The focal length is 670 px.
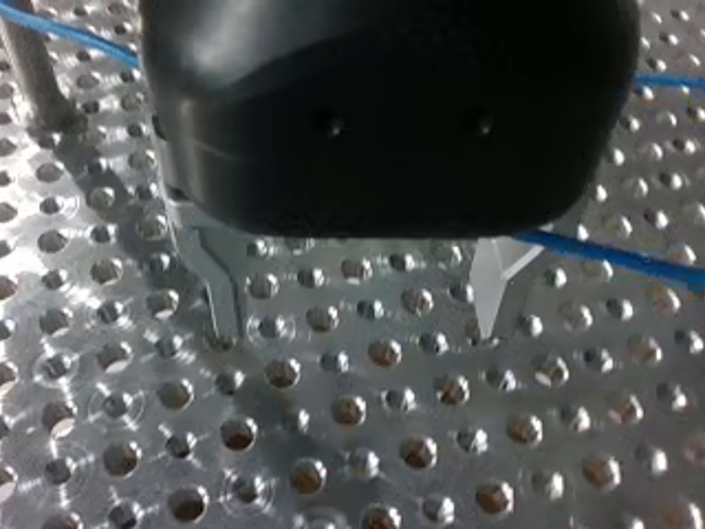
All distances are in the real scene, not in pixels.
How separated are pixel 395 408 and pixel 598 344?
2.42 inches

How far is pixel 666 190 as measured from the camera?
22.9 cm

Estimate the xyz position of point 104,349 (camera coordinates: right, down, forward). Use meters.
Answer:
(-0.066, 0.023, 0.175)

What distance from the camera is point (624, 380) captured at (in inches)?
7.25

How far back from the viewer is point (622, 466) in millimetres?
169

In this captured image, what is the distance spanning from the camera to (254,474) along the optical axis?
0.521ft

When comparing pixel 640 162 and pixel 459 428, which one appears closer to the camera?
pixel 459 428

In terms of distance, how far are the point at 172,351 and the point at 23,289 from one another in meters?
0.047

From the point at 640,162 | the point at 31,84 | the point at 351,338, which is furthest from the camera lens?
the point at 640,162

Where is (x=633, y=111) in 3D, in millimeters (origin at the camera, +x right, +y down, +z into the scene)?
(102, -55, 252)

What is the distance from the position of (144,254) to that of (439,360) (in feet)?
0.297

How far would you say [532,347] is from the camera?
0.615ft

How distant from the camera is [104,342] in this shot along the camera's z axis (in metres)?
0.176

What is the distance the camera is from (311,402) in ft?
0.563

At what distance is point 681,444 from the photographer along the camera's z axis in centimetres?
17.5

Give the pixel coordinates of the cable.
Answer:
(646, 263)

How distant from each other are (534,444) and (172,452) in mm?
90
